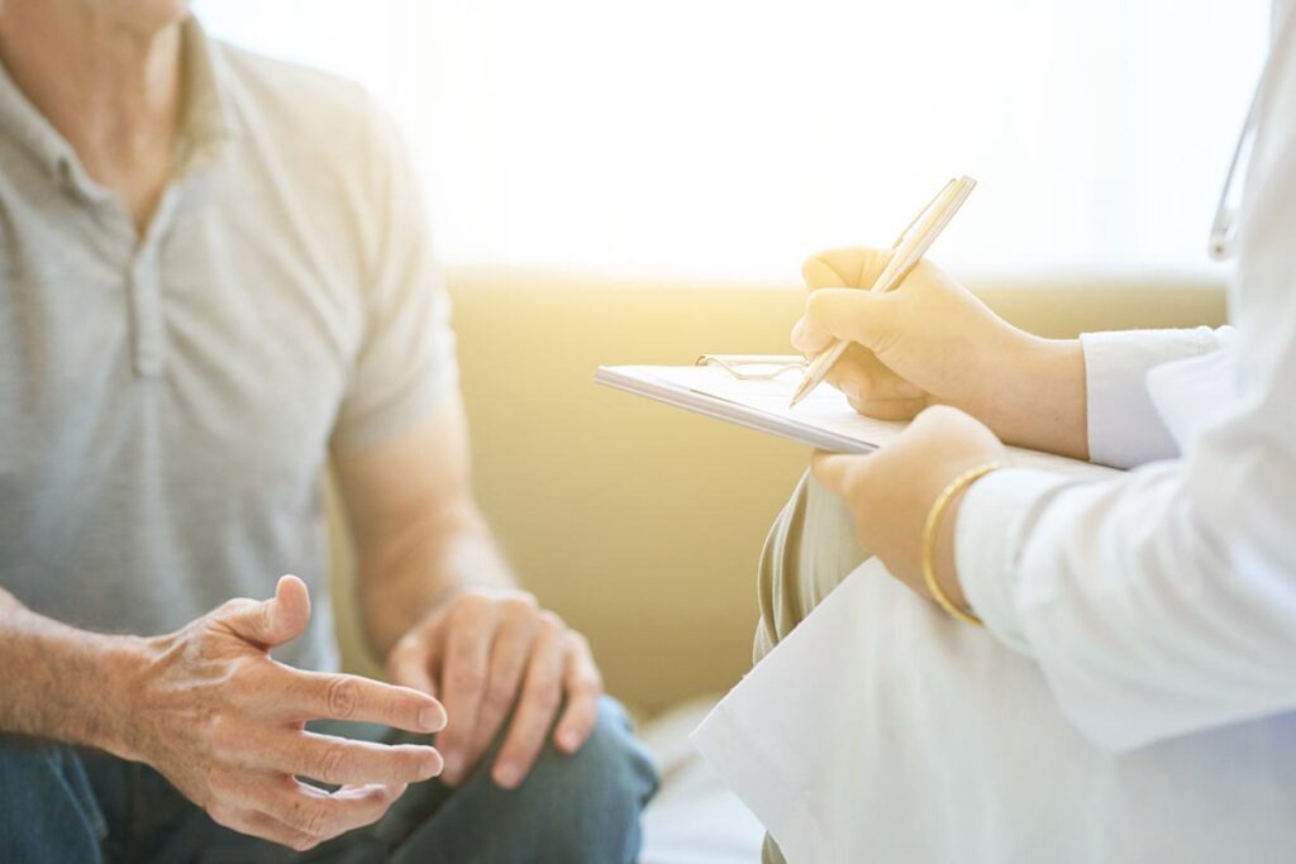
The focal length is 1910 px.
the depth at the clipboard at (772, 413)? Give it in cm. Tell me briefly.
The camera sees the clipboard at (772, 413) at a depth of 92.5cm.
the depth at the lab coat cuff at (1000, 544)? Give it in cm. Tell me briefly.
The camera sees the lab coat cuff at (1000, 544) at a depth of 83.0cm.
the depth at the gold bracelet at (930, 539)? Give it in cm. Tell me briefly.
The camera sees the gold bracelet at (930, 539) at a depth of 85.8cm.
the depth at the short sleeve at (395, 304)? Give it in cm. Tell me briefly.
The camera sees the short sleeve at (395, 304) at a depth of 150.7cm.
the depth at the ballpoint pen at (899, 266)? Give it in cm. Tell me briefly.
The camera sees the ballpoint pen at (899, 266) at a depth of 99.2cm.
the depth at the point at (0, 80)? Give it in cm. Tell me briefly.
The camera sees the point at (0, 80) at a depth of 125.6cm.
